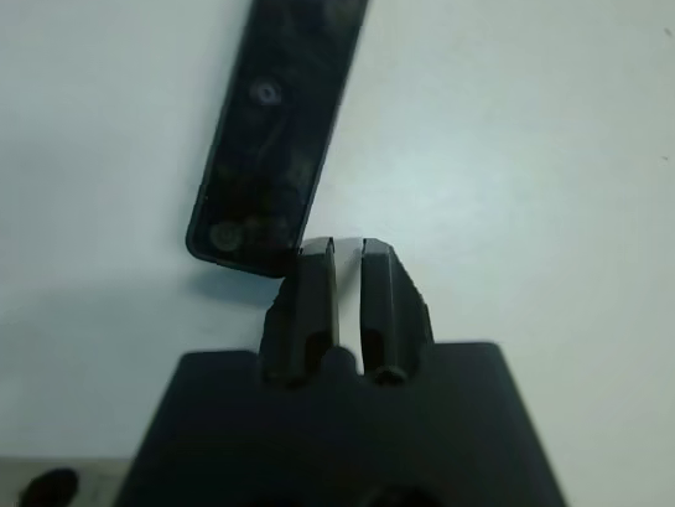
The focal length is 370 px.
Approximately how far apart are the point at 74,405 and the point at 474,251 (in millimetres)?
136

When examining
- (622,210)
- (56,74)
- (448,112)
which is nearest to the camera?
(56,74)

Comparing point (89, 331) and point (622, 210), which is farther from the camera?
point (622, 210)

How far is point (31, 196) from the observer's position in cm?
9.9

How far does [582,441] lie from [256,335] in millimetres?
149

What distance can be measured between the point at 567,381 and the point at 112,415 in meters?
0.167

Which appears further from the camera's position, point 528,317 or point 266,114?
point 528,317

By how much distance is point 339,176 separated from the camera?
11.8 cm

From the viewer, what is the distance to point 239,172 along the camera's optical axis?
0.342 ft

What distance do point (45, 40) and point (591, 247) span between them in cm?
18.9

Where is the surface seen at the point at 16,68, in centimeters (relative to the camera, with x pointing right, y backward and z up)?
(-8.1, -9.4, 4.6)

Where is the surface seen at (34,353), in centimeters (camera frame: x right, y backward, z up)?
(-8.4, -10.2, -2.8)

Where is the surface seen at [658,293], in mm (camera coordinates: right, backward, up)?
(140, -154, -17)

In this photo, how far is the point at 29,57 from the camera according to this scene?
0.309 ft

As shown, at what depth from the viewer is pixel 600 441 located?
0.156m

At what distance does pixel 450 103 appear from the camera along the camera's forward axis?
12.3cm

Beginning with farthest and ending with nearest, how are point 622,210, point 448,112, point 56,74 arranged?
point 622,210, point 448,112, point 56,74

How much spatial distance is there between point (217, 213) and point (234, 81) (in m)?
0.036

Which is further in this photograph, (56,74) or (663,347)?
(663,347)

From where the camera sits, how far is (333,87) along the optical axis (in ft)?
0.352

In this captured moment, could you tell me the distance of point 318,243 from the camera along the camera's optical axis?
113mm

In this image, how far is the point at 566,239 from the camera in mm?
140

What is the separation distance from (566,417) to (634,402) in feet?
0.125
